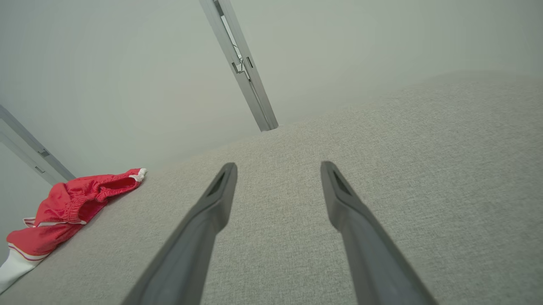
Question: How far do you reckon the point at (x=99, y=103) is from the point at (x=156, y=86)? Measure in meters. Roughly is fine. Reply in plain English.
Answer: The distance of the point at (x=99, y=103) from the point at (x=156, y=86) is about 0.26 meters.

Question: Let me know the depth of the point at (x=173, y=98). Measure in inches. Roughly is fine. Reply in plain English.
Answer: The estimated depth of the point at (x=173, y=98) from the camera is 30 inches.

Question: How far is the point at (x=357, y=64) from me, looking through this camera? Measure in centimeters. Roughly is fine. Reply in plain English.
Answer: The point at (x=357, y=64) appears at a camera distance of 66 centimeters.

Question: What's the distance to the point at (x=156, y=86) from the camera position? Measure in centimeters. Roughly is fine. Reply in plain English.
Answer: The point at (x=156, y=86) appears at a camera distance of 74 centimeters.

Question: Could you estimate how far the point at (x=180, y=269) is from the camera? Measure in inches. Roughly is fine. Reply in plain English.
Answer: In camera coordinates, the point at (x=180, y=269) has a depth of 2 inches.

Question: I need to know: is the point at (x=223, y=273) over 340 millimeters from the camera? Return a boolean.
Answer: False

